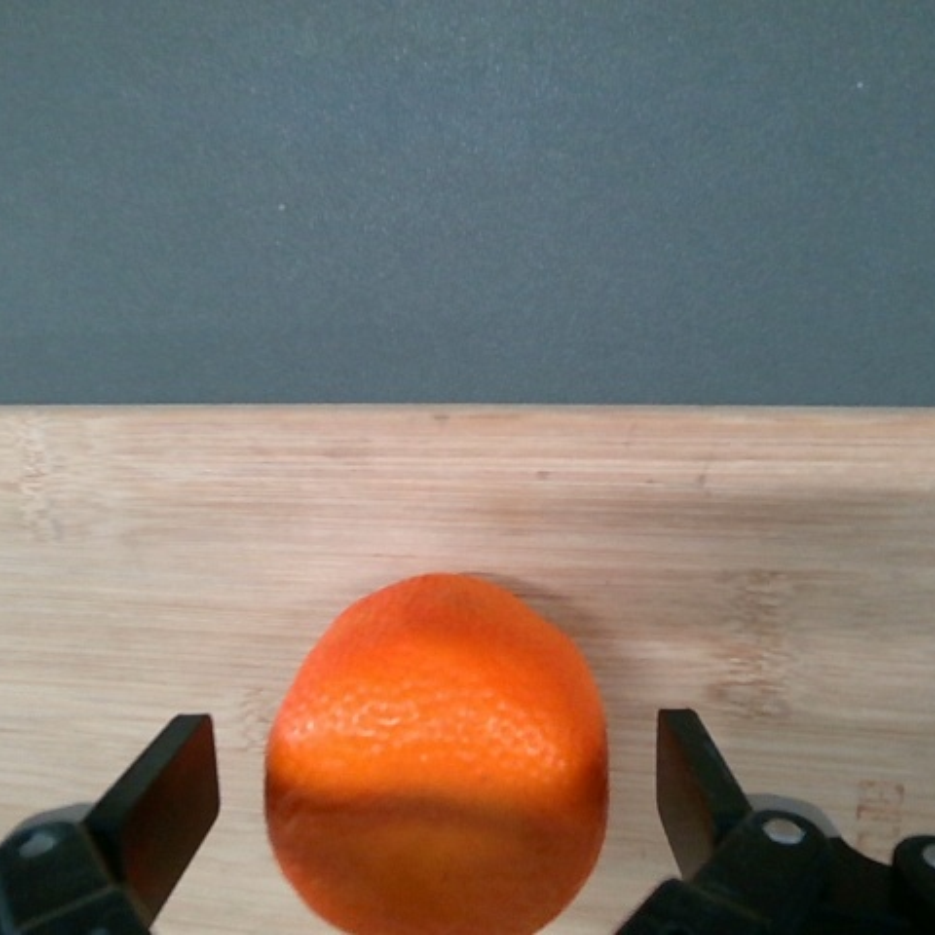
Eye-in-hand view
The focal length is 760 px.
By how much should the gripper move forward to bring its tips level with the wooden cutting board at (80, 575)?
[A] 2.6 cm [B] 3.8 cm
B
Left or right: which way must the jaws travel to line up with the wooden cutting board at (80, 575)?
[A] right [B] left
B
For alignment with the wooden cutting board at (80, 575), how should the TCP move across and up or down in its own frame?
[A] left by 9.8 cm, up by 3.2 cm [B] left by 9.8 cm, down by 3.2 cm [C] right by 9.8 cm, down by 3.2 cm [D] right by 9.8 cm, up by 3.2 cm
A
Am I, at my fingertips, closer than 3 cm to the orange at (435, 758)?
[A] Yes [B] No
B
